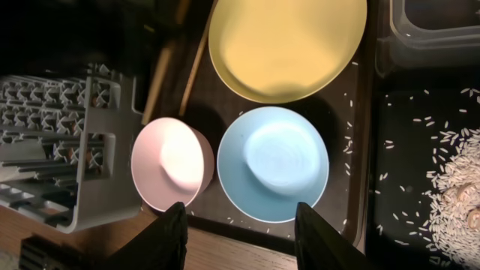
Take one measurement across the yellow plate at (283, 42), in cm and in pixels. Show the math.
Physical size ≈ 17.3 cm
Opposite edges: (210, 51), (355, 51)
Size in pixels = 355 − 210 = 145 px
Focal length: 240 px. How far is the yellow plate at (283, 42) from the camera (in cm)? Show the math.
Depth = focal length × physical size / size in pixels = 240 × 17.3 / 145 = 28.6 cm
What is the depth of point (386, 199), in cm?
24.7
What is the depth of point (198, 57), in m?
0.348
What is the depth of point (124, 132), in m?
0.352
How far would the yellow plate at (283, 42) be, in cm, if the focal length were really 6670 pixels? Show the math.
Depth = focal length × physical size / size in pixels = 6670 × 17.3 / 145 = 795.8 cm
